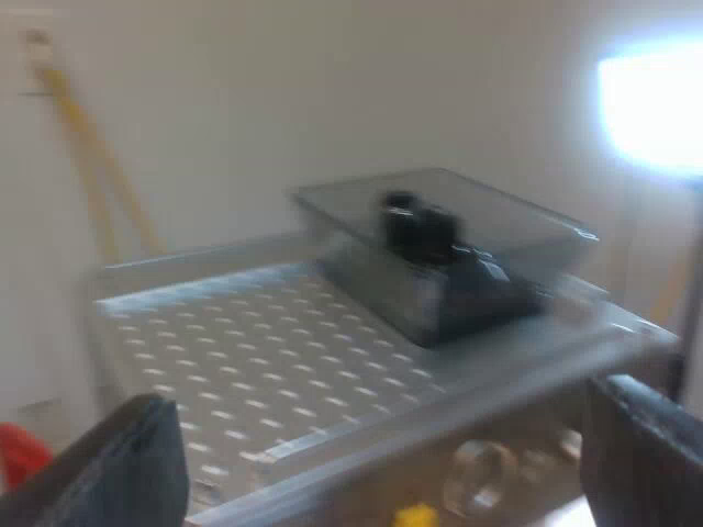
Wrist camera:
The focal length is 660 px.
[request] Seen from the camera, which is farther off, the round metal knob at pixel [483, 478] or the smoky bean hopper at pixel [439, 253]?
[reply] The smoky bean hopper, it's more distant.
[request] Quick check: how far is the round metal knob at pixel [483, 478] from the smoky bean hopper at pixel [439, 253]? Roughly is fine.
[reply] Estimated: 13 cm.
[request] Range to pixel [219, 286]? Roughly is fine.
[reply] Looks like 45 cm.
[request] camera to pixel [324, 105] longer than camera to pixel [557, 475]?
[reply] Yes.
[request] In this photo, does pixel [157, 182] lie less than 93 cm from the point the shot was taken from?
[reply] Yes.
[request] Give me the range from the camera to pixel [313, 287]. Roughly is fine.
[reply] Somewhere near 45 cm.
